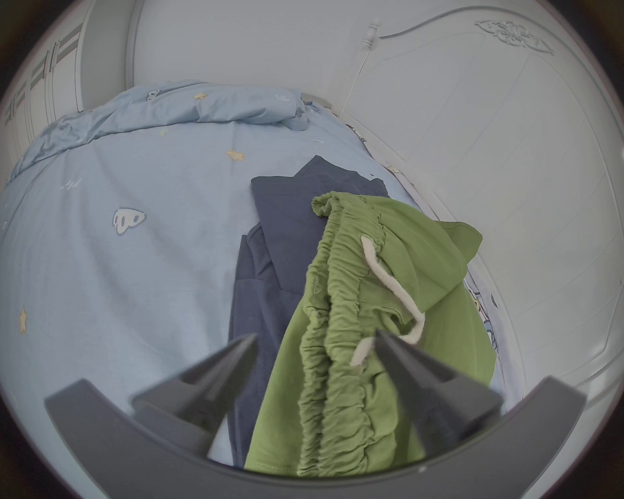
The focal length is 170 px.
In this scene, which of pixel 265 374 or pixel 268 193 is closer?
pixel 265 374

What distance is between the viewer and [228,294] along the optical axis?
134mm

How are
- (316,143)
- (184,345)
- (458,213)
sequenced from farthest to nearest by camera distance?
(316,143) → (458,213) → (184,345)

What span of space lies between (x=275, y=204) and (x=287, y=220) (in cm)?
2.9

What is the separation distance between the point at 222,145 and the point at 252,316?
311 millimetres

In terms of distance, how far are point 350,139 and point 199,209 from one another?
50.4 centimetres

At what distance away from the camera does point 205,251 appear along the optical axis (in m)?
0.147

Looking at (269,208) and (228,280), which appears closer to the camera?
(228,280)

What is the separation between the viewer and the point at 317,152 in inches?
13.52

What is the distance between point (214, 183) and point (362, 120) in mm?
679

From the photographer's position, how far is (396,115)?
1.365 ft

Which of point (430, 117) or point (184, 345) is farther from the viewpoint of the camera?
point (430, 117)

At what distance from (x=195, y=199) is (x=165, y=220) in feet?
0.146

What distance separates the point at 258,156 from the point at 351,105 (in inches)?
27.12

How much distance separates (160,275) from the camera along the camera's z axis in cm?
11.9

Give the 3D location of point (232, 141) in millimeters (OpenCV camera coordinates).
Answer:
(-155, -213, 279)

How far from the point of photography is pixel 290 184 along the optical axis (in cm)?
22.8

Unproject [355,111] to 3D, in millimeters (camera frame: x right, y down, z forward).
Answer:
(199, -617, 610)

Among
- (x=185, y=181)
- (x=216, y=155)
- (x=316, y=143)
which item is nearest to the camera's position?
(x=185, y=181)

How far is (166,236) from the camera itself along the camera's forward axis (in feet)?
0.458

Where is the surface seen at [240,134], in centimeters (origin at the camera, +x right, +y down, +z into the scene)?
(-15.5, -25.4, 30.9)

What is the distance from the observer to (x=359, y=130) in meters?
0.601

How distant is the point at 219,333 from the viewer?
0.376 ft
